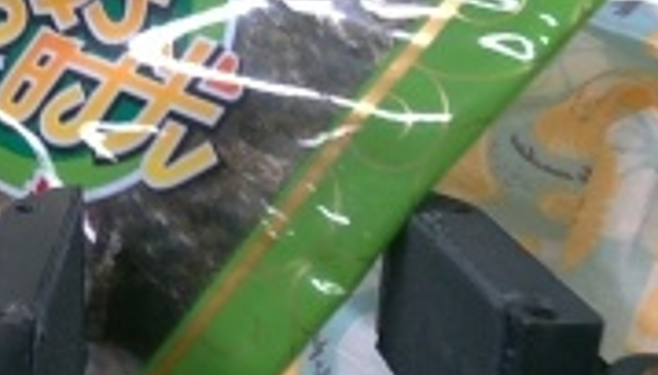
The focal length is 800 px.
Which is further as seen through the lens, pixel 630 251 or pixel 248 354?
pixel 630 251

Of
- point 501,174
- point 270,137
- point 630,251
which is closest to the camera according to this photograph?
point 270,137

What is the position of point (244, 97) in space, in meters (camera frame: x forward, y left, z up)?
(0.118, 0.013, 0.013)

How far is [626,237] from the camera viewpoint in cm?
18.8

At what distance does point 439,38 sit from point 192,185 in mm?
41

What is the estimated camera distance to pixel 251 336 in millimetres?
119

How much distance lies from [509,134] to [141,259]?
142mm

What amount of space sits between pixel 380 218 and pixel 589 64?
129 mm

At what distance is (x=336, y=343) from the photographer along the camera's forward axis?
0.269 m

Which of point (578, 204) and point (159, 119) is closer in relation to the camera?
point (159, 119)

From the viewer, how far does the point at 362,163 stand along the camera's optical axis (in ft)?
0.330

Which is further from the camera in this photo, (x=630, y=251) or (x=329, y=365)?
(x=329, y=365)

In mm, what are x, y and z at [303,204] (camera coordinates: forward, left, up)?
(112, 4, -2)

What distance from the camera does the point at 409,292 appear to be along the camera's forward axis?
3.83 inches

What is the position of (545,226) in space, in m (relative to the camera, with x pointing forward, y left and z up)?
(0.232, -0.057, -0.011)

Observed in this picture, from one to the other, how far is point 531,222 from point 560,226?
19mm

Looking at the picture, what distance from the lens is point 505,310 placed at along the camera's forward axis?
75 mm

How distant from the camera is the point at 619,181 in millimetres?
191

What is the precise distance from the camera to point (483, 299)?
0.259ft

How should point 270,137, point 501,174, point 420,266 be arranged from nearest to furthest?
point 420,266, point 270,137, point 501,174

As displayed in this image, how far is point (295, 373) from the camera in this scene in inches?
10.43

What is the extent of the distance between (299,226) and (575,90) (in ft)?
0.390
